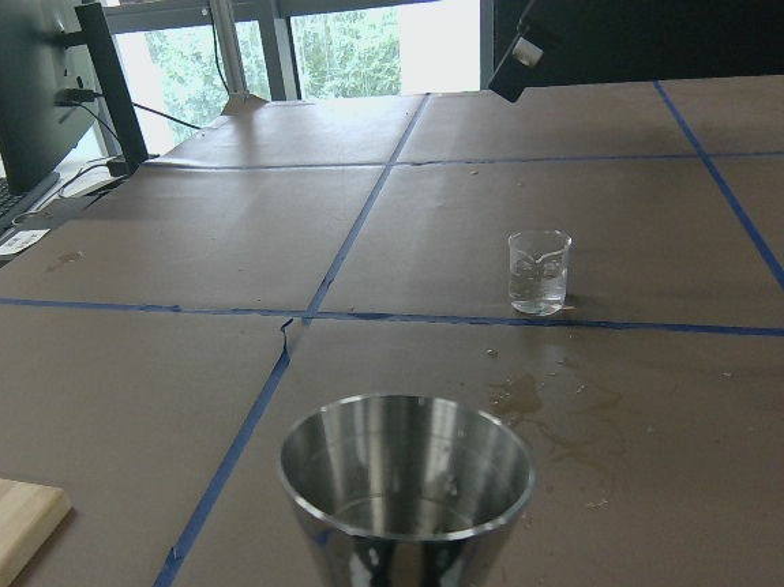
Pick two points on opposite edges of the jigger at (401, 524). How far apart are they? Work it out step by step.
True size ≈ 5.7 cm
Edge pixels: (299, 524), (513, 524)
Size in the image = 513 - 299 = 214 px
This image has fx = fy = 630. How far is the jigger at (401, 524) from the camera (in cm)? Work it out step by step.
Depth = focal length * true size / size in the image = 630 * 5.7 / 214 = 16.8 cm
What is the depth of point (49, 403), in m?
0.502
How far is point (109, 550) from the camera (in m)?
0.372
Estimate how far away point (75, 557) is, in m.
0.370
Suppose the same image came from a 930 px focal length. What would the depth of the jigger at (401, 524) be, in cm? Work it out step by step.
Depth = focal length * true size / size in the image = 930 * 5.7 / 214 = 24.8 cm
